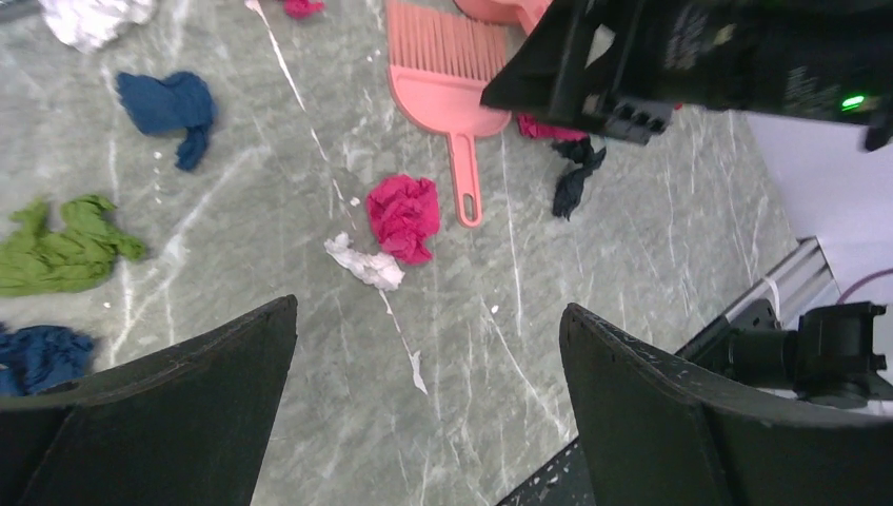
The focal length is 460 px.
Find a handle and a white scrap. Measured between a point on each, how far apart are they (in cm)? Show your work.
Handle: pixel (467, 183), depth ~ 38.3 cm
White scrap: pixel (376, 271), depth ~ 32.3 cm
Gap in the image plane ~ 9.8 cm
Depth gap = 38.3 - 32.3 = 6.0 cm
Straight-line distance = sqrt(gap in the image plane**2 + depth gap**2) = sqrt(9.8**2 + 6.0**2) = 11.5 cm
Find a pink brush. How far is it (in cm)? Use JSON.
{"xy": [444, 47], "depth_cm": 39.4}
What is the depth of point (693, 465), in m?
0.067
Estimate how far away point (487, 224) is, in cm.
39.0
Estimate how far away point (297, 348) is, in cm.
30.1
